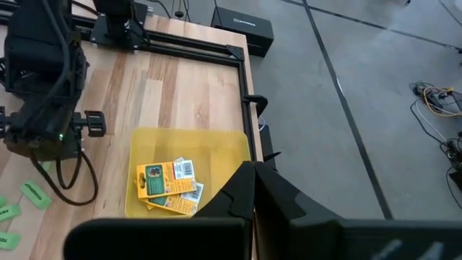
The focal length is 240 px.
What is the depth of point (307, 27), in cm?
282.9
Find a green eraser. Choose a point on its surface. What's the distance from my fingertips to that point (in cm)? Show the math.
Where the fingertips would meet: pixel (253, 170), depth ≈ 10.9 cm
Green eraser: pixel (31, 190), depth ≈ 42.3 cm
Ahead = object depth − fingertip depth = 42.3 − 10.9 = 31.4 cm
Right of the fingertips ≈ -37.3 cm
Down from the fingertips ≈ 8.9 cm
Straight-line distance = √(ahead² + right² + down²) = √(31.4² + (-37.3)² + 8.9²) = 49.6 cm
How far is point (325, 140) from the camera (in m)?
1.948
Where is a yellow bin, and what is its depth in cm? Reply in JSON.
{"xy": [215, 149], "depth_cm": 58.7}
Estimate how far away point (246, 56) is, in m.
0.791
